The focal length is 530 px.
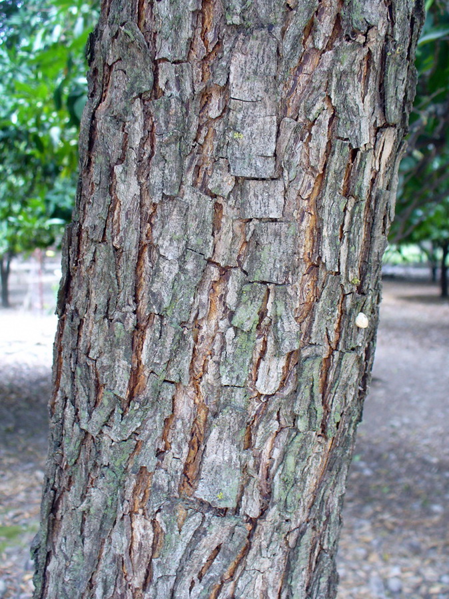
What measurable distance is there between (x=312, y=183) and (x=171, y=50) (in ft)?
1.04

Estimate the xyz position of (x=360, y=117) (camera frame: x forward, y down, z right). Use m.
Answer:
(0.89, -0.31, 0.23)

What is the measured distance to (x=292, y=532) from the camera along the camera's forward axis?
39.2 inches

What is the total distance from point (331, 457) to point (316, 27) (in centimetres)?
76

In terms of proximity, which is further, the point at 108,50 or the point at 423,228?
the point at 423,228

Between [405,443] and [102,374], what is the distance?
3.65 m

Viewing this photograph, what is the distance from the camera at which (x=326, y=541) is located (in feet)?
3.48

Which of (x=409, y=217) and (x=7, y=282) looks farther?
(x=7, y=282)

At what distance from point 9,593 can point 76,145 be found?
2503mm

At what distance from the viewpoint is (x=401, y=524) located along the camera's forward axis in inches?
111

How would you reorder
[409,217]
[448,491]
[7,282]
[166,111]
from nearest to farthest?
[166,111] → [448,491] → [409,217] → [7,282]

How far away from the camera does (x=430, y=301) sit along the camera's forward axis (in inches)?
515

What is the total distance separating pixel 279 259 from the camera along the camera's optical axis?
2.93 ft

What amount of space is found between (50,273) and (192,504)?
13.6 m

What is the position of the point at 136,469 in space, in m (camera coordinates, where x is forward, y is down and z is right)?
(0.96, 0.31, -0.16)

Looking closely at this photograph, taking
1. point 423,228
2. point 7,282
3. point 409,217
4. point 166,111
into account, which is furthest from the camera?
point 7,282

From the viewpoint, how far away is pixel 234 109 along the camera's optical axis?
0.86 meters

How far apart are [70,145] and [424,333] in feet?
23.5

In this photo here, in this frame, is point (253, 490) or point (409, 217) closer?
point (253, 490)

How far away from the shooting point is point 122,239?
0.92 metres

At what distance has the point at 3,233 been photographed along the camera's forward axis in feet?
20.7

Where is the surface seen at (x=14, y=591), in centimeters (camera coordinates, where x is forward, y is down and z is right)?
(202, 111, -80)

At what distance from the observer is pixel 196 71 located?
86cm
